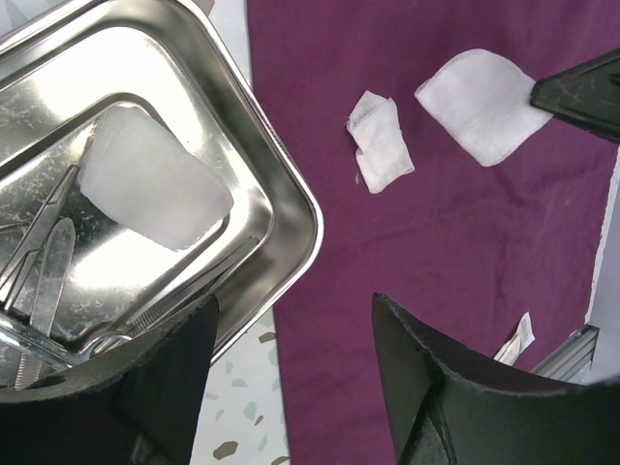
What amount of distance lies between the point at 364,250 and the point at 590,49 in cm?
39.1

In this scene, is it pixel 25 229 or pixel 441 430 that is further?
pixel 25 229

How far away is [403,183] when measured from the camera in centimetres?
31.2

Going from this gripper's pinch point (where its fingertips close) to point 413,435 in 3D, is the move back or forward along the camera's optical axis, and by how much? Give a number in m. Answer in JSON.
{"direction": "back", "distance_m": 0.056}

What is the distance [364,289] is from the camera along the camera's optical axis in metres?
0.316

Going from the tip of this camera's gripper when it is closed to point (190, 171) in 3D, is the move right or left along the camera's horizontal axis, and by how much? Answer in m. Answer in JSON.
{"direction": "left", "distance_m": 0.054}

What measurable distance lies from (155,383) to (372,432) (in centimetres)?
34.1

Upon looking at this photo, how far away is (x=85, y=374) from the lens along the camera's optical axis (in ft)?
0.248

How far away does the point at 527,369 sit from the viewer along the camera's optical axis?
57.0cm

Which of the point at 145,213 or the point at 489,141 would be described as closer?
the point at 145,213

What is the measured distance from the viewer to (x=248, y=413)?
0.912 feet

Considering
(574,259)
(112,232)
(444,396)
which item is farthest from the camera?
(574,259)

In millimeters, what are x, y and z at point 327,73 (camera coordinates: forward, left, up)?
(246, -8, 106)

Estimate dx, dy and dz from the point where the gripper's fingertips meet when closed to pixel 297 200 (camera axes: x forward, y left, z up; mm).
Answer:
(69, 2, 45)

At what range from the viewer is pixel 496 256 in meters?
0.431

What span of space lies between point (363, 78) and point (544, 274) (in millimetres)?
423

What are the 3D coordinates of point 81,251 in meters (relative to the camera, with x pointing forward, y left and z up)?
(0.188, 0.118, -0.008)

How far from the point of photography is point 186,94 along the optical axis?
200 mm

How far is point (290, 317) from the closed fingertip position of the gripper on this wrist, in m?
0.134

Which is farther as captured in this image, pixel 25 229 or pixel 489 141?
pixel 489 141

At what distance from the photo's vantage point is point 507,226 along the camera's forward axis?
42.7 centimetres

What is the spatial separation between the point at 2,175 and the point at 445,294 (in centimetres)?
36.3

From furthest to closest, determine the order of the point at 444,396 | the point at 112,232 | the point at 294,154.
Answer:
1. the point at 294,154
2. the point at 112,232
3. the point at 444,396

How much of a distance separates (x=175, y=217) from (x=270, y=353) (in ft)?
0.437

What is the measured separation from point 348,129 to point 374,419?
279mm

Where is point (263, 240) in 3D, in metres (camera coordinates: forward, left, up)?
(0.248, 0.034, -0.003)

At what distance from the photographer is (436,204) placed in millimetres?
344
